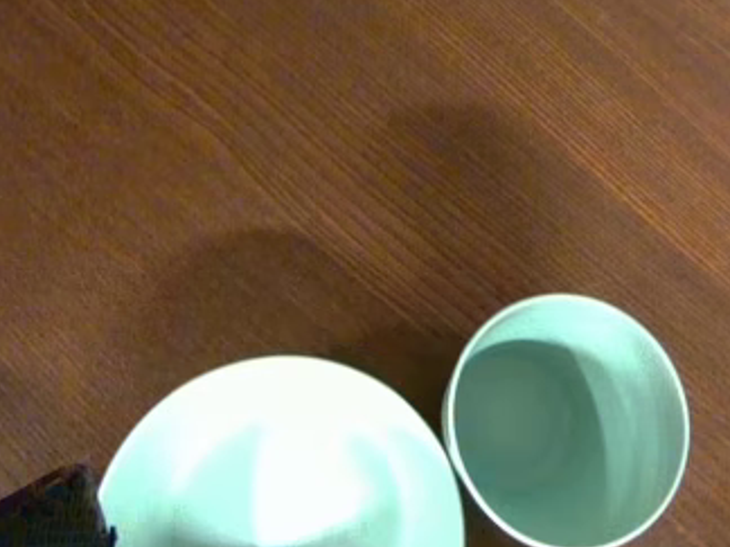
- How far away from the fingertips is the cup seen at (566, 419)?
A. 0.219 m
B. 0.119 m
- A
